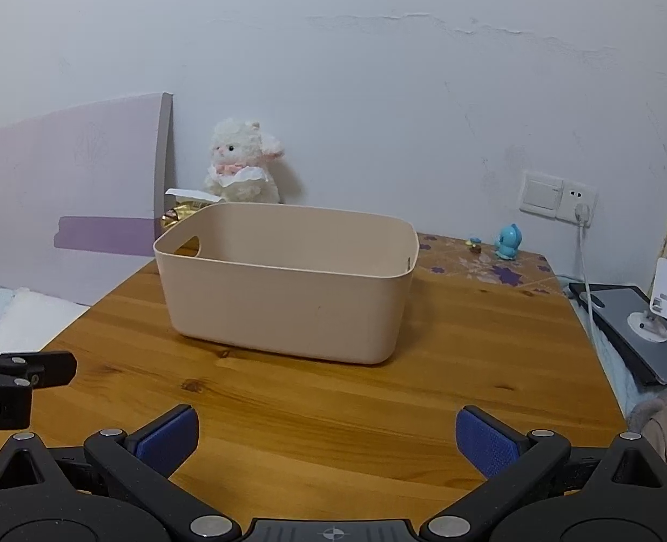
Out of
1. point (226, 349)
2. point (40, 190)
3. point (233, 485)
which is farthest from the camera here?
point (40, 190)

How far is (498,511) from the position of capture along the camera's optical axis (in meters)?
0.057

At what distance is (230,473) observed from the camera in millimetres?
311

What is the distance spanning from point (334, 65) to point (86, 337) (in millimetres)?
678

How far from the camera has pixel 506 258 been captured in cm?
77.9

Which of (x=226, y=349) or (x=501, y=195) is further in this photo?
(x=501, y=195)

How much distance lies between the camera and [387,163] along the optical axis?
831mm

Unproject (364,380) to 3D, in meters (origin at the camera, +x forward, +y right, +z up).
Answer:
(0.430, 0.034, -0.120)

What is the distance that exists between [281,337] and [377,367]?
11.6 centimetres

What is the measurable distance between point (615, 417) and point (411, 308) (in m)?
0.326

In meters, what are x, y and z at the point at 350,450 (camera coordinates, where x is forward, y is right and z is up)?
(0.342, 0.016, -0.163)

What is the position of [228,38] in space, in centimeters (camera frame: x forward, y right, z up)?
(77.0, -22.9, 52.2)

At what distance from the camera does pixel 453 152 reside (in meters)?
0.791

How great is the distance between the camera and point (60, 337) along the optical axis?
46.4cm

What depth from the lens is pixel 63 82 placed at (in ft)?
2.847

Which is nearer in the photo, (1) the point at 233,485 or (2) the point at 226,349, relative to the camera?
(1) the point at 233,485

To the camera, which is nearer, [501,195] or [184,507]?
[184,507]

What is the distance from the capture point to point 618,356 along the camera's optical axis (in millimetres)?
596

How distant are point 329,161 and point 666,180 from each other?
2.593ft

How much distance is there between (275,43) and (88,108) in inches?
20.30

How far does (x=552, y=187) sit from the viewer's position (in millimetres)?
765

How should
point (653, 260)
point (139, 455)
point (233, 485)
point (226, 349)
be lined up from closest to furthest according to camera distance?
point (139, 455) < point (233, 485) < point (226, 349) < point (653, 260)

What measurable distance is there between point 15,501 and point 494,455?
0.118 meters
